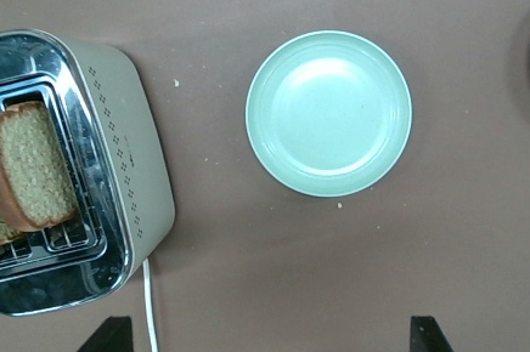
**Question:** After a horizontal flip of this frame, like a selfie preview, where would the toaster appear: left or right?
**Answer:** right

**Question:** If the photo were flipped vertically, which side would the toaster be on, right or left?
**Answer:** left

